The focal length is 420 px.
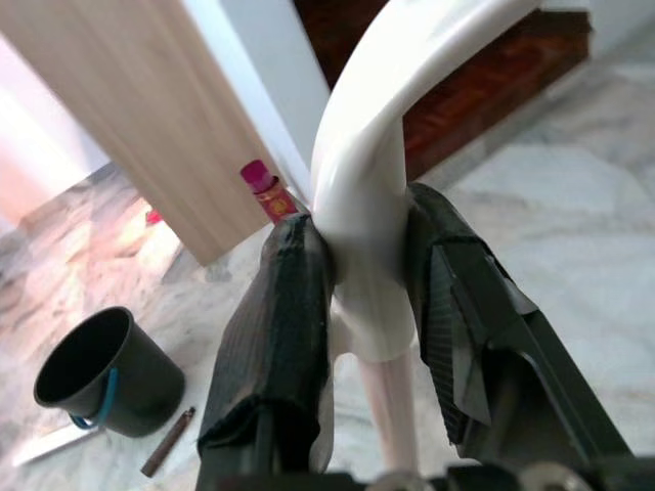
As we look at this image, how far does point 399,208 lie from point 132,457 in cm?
131.6

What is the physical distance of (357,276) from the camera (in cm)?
9.3

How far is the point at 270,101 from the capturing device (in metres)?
1.031

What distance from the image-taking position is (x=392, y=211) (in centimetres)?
8.2

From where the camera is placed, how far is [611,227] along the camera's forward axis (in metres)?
1.015

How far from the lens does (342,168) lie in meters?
0.073

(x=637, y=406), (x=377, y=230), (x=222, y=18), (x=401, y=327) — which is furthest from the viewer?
(x=222, y=18)

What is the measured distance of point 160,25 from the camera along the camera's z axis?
3.977 feet

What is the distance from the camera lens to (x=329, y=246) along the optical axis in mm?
87

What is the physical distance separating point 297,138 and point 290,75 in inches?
6.24

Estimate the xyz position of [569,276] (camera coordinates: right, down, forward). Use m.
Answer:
(0.567, 0.087, 0.968)

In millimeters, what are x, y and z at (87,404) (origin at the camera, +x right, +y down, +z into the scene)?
(-578, 397, 991)

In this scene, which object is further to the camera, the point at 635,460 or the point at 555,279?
the point at 555,279

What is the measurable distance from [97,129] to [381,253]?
1.437m

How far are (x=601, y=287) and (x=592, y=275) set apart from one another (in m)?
0.037

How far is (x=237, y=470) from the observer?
0.087 m

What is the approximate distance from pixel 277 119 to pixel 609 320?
89.7cm

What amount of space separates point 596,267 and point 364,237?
107.3 cm

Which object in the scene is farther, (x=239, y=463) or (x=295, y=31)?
(x=295, y=31)

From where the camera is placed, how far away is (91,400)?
99.0 centimetres

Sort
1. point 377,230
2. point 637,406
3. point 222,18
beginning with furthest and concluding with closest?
1. point 222,18
2. point 637,406
3. point 377,230

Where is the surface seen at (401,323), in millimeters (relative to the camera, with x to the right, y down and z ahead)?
(19, 22, 109)

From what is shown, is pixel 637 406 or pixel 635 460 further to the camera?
pixel 637 406
